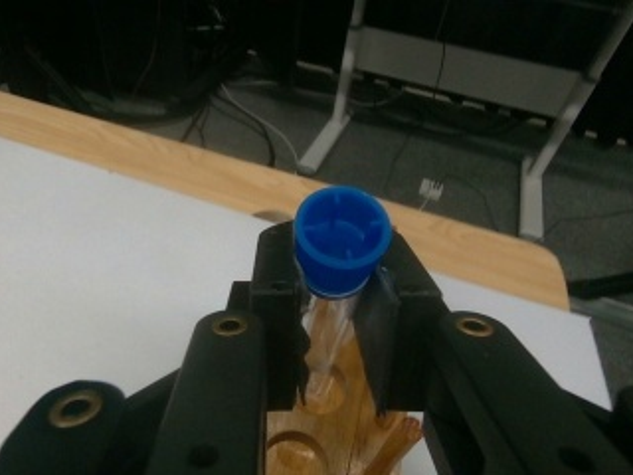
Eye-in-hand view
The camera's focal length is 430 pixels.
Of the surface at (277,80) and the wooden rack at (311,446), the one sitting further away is the surface at (277,80).
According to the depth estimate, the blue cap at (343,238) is 0.09 meters from the camera.
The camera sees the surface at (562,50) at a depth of 1.56 meters.
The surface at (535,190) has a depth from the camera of 1.53 meters.
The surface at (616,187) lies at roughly 1.71 meters from the camera.
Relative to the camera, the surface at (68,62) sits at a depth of 1.39 meters.
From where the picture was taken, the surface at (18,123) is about 0.44 meters away.
